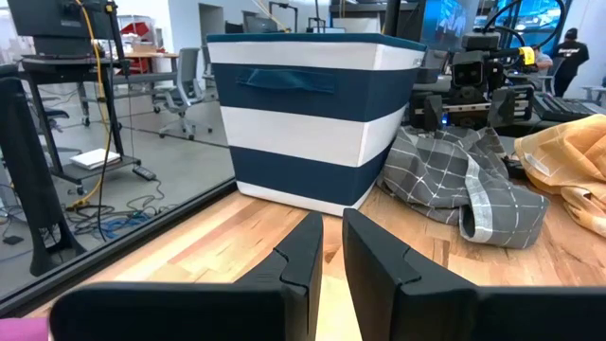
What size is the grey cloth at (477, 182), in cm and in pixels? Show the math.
Real span ~ 24.0 cm
Opposite edges: (397, 136), (541, 219)
Span in pixels = sqrt((541 - 397)**2 + (219 - 136)**2) = 166 px
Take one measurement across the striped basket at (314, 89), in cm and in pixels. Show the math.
Real span ~ 29.2 cm
Opposite edges: (225, 123), (399, 125)
Span in pixels = sqrt((399 - 225)**2 + (125 - 123)**2) = 174 px
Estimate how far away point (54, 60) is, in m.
2.234
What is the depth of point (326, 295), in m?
0.332
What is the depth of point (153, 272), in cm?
36.6
